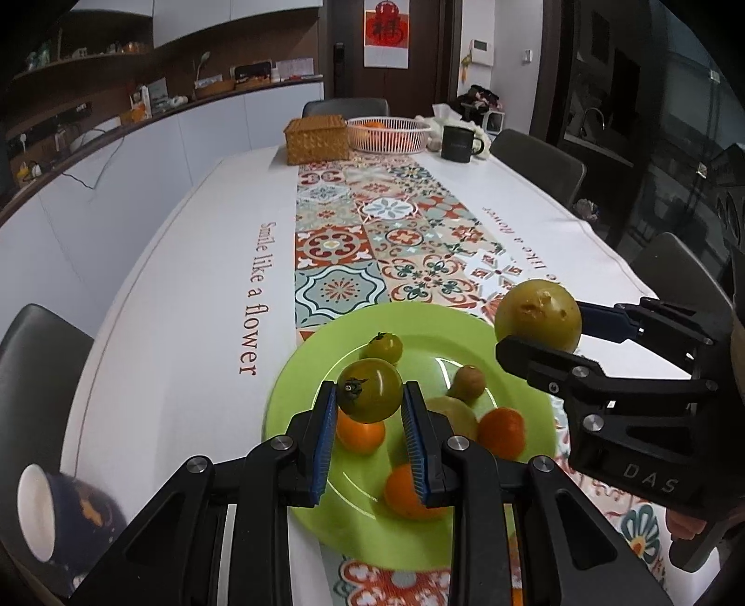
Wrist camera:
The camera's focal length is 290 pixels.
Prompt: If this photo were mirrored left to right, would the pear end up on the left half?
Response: yes

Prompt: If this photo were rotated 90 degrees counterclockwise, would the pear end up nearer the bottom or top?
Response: top

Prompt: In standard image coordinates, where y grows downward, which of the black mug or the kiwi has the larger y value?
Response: the kiwi

